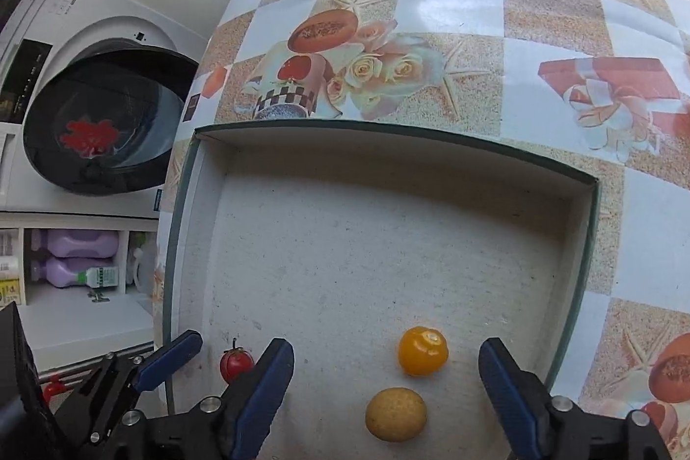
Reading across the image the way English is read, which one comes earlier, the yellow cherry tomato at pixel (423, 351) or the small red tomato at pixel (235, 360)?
The small red tomato.
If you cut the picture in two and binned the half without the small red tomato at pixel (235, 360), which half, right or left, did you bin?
Right.
